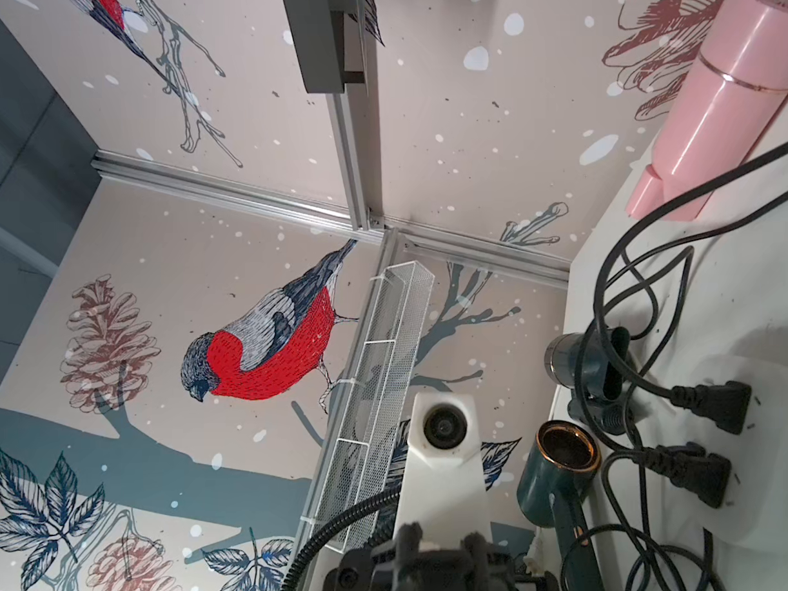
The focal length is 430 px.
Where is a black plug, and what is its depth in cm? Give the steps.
Position in the image: (721, 402)
Endpoints: (671, 391), (746, 410)
Apparent span = √((746 − 671)² + (410 − 391)²) = 77 px
True span ≈ 4.2 cm
Depth = focal length × true span / apparent span = 430 × 4.2 / 77 = 23.5 cm
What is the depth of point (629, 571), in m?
0.39
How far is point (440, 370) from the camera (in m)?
0.81
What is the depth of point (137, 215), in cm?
83.9
